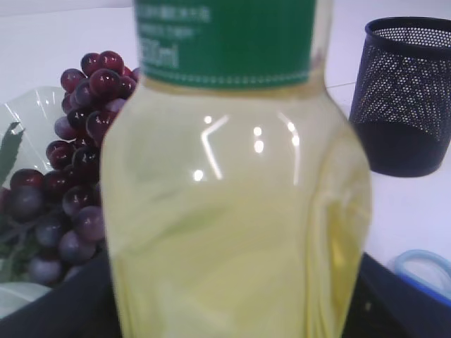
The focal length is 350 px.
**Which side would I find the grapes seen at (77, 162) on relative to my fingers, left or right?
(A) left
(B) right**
A

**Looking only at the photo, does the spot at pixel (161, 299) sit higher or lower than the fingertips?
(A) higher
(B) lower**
B

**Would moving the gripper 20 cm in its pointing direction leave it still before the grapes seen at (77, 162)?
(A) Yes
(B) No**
B

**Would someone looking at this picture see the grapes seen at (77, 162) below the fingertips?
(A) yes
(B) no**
B

